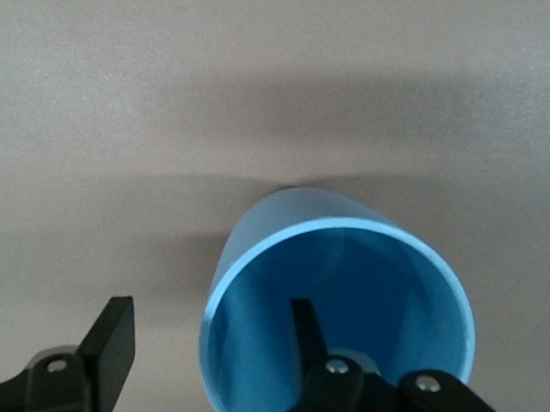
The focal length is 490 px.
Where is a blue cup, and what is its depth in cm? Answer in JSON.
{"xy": [391, 303], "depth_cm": 18.8}
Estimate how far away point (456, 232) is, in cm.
23.1
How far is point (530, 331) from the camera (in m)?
0.238
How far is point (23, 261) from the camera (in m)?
0.230
